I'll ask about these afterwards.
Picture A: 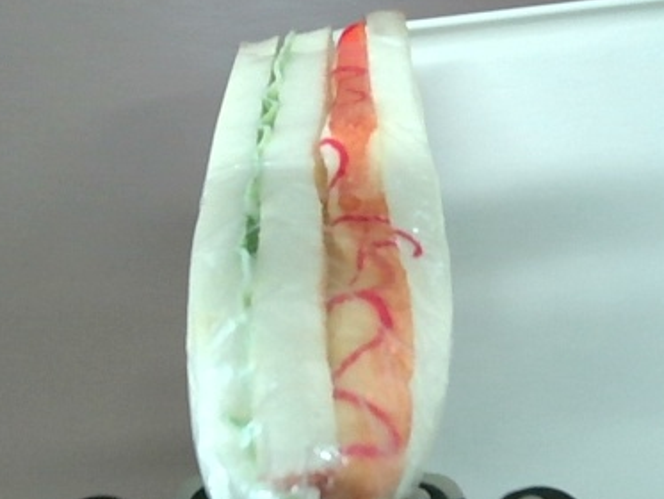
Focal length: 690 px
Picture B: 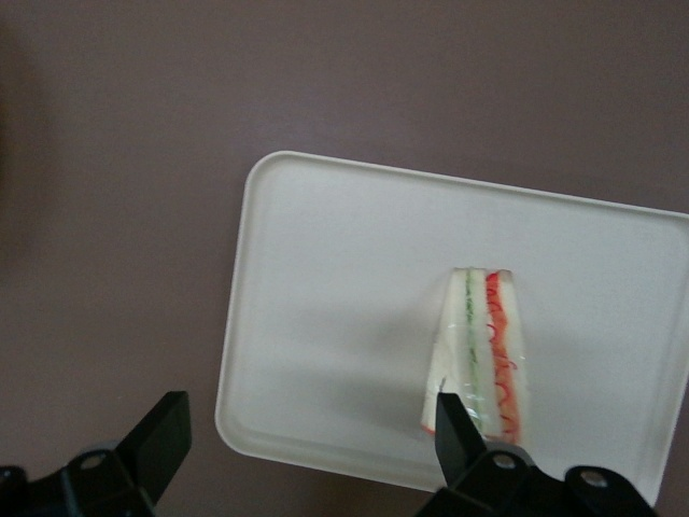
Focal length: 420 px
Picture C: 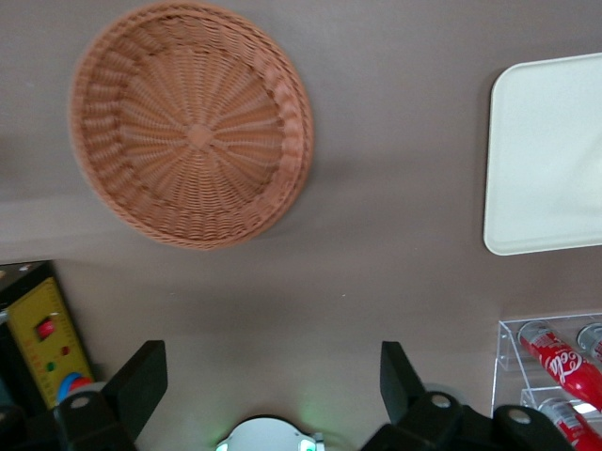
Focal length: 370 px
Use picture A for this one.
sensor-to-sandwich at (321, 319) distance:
4.8 inches
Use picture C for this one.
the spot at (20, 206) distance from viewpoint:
20.9 inches
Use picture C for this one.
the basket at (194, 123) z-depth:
18.9 inches
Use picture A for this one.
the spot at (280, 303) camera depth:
4.9 inches
